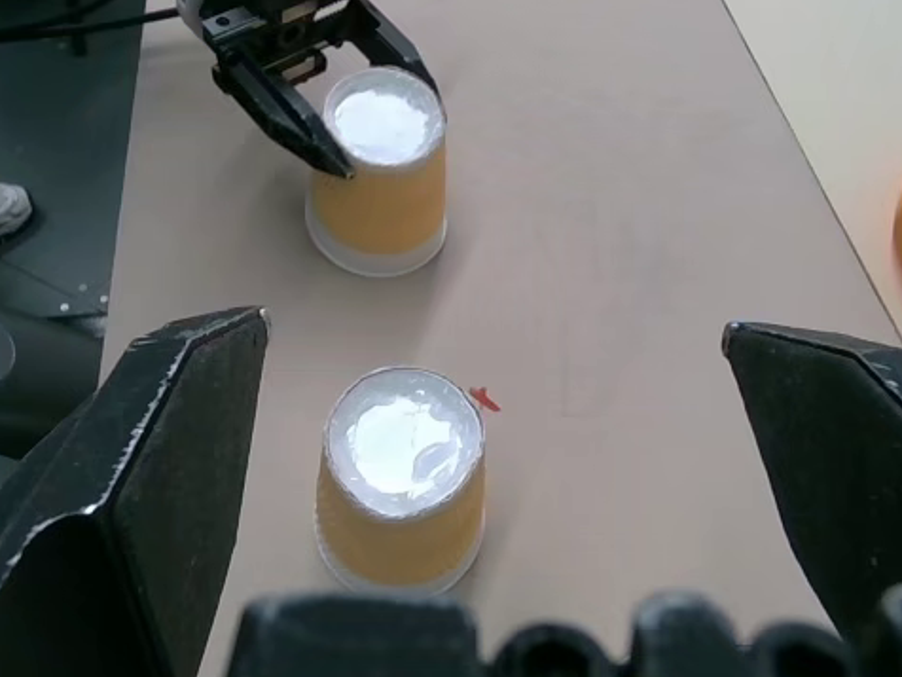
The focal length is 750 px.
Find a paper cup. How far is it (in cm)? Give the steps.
Pixel: (378, 224)
Edge pixels: (377, 69), (377, 275)
Span in the image = 275 - 69 = 206 px
True span ≈ 9.8 cm
Distance from the camera = focal length * true span / span in the image = 750 * 9.8 / 206 = 35.7 cm
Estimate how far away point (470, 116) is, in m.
0.440
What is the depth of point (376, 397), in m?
0.254
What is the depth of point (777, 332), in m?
0.088
